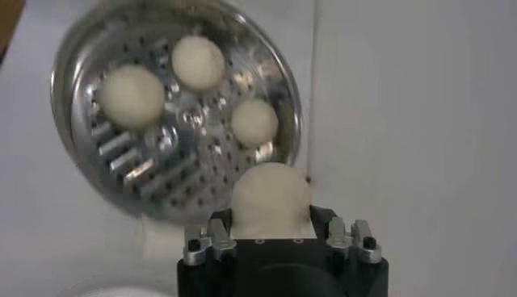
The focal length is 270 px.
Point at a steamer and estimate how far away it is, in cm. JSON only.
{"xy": [174, 105], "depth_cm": 38.2}
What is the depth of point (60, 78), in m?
0.265
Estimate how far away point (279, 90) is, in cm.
41.6
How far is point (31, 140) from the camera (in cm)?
41.6
